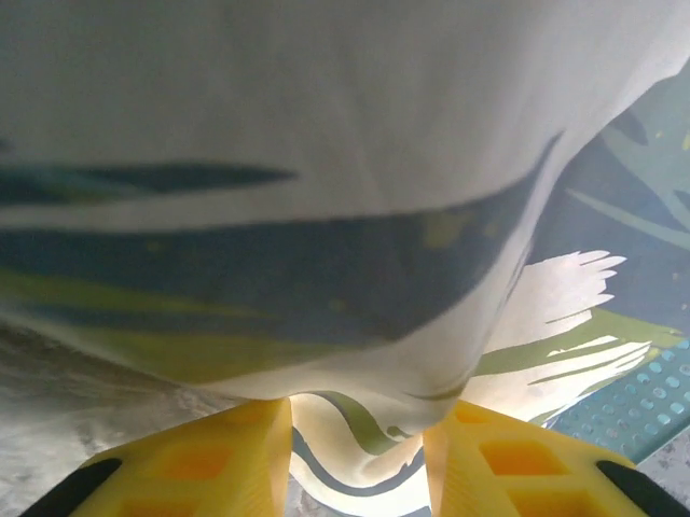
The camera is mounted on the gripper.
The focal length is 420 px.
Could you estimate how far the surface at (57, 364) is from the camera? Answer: Measured from the camera, the surface at (57, 364) is 6.1 cm away.
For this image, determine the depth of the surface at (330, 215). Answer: The surface at (330, 215) lies at roughly 5.5 cm from the camera.
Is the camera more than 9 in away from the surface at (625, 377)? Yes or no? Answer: Yes.
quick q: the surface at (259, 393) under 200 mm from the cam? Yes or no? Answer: Yes.
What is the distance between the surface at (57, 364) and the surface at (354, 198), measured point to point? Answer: The surface at (57, 364) and the surface at (354, 198) are 4.9 cm apart.
